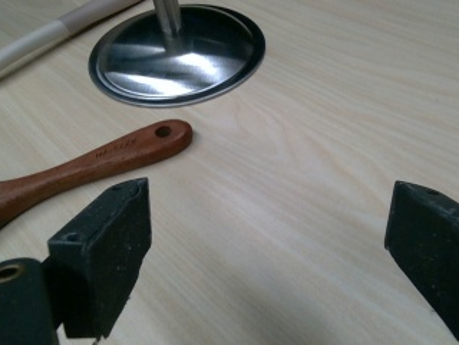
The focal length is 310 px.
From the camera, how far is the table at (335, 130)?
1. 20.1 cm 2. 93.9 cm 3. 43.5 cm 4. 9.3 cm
1
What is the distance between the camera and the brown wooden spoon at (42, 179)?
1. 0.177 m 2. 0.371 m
1
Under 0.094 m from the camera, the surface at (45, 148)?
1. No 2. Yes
1
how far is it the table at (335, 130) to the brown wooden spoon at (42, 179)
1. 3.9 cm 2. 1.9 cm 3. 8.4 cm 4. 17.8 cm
4
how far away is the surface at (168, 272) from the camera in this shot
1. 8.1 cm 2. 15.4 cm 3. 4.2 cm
2
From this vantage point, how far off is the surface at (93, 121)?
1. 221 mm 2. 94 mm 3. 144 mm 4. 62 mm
1
